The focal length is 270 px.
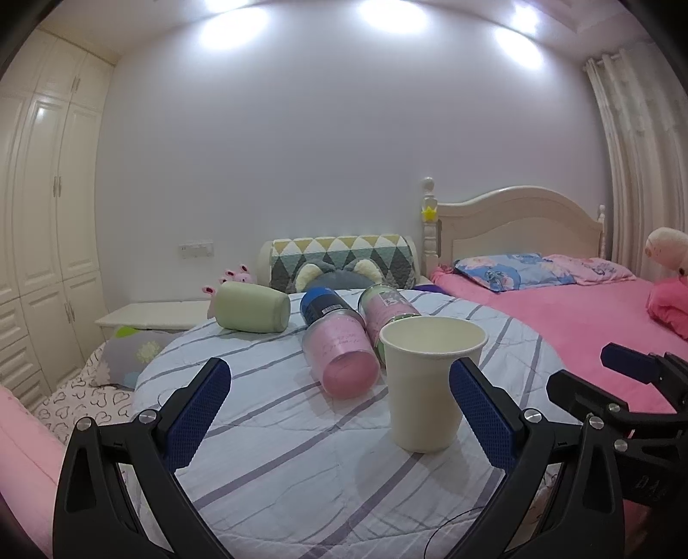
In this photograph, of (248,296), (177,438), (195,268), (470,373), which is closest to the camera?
(177,438)

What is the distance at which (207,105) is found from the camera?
3.693ft

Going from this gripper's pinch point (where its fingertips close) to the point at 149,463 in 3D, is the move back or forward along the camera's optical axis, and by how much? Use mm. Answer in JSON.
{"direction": "back", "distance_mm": 88}

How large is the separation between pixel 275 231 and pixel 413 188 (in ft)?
2.448

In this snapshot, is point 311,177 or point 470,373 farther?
point 311,177

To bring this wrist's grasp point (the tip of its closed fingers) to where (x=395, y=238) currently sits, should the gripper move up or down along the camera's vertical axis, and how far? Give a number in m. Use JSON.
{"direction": "up", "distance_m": 0.254}

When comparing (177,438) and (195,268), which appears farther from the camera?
(195,268)

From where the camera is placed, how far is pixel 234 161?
1.226 metres

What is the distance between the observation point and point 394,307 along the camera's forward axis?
286 mm

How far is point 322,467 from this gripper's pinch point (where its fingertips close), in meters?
0.091

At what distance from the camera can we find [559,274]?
1.015 m

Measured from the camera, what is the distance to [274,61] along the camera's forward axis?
1.071 m

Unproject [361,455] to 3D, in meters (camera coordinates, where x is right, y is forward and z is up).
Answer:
(0.017, 0.157, -0.120)

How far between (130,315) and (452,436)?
1.633 m

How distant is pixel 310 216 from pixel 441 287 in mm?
725

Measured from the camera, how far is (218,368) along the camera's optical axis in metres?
0.097

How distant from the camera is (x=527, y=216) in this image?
1.294 m

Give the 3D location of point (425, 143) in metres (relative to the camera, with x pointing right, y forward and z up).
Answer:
(0.461, 1.215, 0.741)

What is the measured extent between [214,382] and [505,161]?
1.726 m

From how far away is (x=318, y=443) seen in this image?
17.0cm

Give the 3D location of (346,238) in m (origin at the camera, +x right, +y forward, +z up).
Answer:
(0.040, 1.264, 0.215)

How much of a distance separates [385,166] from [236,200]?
79.0cm

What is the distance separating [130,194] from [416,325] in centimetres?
183.0

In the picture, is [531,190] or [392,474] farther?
[531,190]

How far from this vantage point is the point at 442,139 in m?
1.208

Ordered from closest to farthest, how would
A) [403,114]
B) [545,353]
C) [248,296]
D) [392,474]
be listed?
[392,474] → [545,353] → [248,296] → [403,114]

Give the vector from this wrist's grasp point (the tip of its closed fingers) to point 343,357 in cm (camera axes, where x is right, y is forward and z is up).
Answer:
(0.5, 8.8, -2.8)
